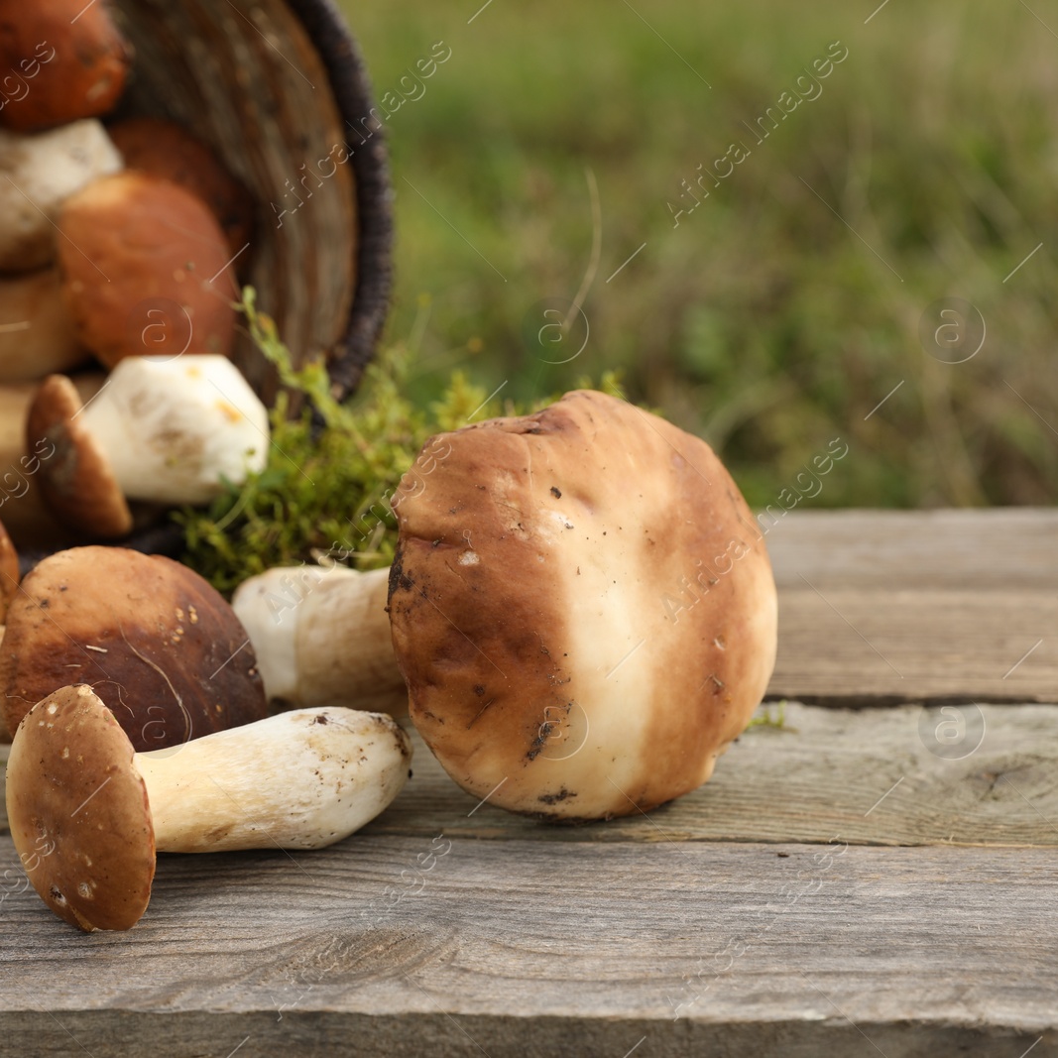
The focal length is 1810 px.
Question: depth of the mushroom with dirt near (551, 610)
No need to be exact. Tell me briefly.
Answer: The mushroom with dirt near (551, 610) lies at roughly 38 centimeters from the camera.

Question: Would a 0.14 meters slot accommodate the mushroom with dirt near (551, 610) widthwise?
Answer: yes

